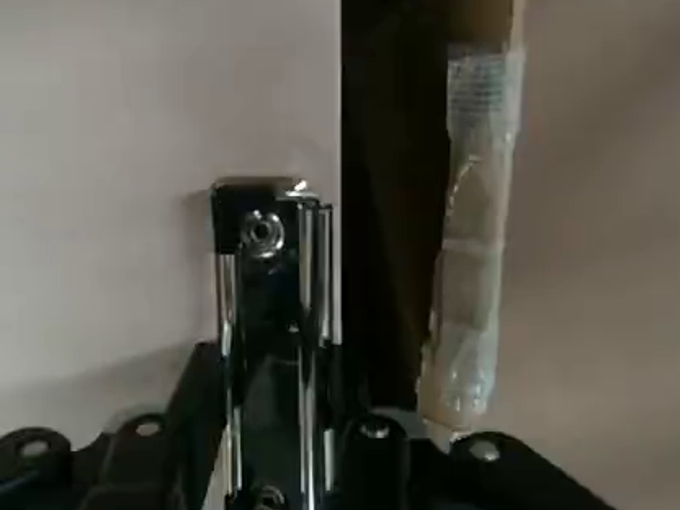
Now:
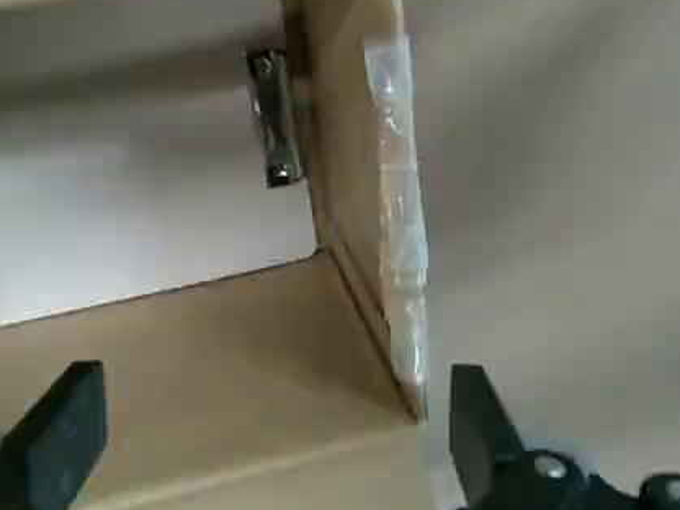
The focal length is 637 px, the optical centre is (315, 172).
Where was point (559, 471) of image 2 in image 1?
on the gripper
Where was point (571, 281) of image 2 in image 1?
[600, 346]
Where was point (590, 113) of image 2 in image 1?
[660, 156]
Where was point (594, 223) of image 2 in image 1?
[639, 283]
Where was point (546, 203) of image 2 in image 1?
[589, 256]
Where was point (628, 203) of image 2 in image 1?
out of view
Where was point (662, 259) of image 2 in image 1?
out of view
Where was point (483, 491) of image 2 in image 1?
on the gripper
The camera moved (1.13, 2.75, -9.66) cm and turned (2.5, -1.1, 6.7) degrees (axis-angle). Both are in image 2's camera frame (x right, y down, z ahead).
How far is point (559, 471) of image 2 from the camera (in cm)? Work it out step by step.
Match in image 1: it moves with the camera, so can't triangulate
Depth by eye ≈ 9.5 cm
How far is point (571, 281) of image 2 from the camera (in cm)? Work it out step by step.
Match in image 1: (600, 346)
Lens distortion: small
With the camera's turn undone = (600, 346) rotated by (-2.5, 1.1, -6.7) degrees = (639, 342)
Disparity in x = 639 - 571 = 68 px
Pixels from centre = 639 - 315 = 324 px
Depth = (focal length · move right - pixels from centre · move ahead) / disparity = (637 · 1.13 - 324 · (-9.66)) / 68 = (719.81 - (-3129.84)) / 68 = 3849.65 / 68 = 56.6 cm
